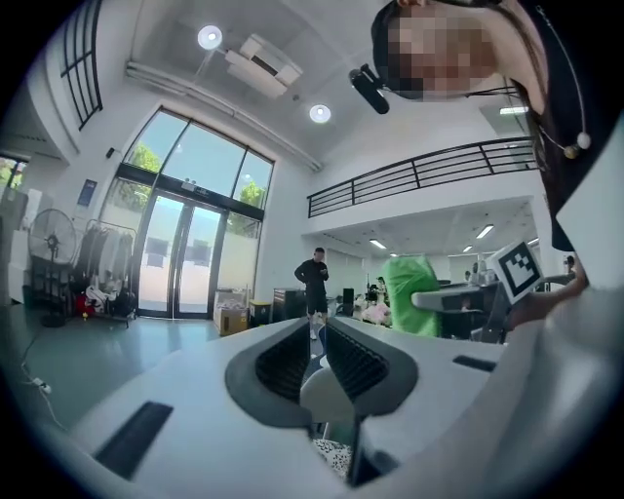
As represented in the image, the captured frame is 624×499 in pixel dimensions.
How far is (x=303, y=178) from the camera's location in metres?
4.53

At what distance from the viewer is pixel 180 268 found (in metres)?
2.24

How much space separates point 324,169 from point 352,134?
142.0cm

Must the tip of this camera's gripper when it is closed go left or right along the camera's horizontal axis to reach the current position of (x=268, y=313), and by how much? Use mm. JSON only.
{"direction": "left", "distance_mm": 962}

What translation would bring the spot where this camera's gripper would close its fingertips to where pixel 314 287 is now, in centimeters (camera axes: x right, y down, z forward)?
(-0.9, 67.1, 249.9)

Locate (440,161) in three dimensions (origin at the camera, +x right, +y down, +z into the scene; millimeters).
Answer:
(2536, -1740, 2169)

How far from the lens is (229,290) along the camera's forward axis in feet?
8.97

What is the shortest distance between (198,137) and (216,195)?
1.61 meters

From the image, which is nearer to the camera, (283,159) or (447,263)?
(283,159)

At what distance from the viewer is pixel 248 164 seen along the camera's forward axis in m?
3.48

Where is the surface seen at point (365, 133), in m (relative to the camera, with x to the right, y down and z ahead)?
(1.492, -3.377, 3.566)

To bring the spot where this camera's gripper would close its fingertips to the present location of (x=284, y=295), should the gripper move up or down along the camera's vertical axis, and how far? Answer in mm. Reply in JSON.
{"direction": "down", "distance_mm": 910}

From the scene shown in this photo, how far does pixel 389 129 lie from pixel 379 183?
1.79 m

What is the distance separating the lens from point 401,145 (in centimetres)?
280.4

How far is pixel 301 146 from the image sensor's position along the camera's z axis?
13.832 feet

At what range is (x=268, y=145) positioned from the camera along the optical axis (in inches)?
142.38

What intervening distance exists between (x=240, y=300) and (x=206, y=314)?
847 millimetres

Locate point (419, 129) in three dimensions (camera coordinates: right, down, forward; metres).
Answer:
(2.518, -2.836, 2.488)

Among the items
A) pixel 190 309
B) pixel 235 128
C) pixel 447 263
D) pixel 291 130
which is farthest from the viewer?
pixel 447 263

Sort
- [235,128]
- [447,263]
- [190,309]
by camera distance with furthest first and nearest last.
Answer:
[447,263] > [235,128] > [190,309]

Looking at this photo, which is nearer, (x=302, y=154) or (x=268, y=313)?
(x=268, y=313)

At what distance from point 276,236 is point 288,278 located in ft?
3.75

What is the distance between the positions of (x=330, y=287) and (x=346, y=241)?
1.83m

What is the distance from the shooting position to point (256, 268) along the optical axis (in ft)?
11.03

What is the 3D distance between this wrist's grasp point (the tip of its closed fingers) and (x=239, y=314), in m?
2.73

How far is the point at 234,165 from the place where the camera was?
124.93 inches
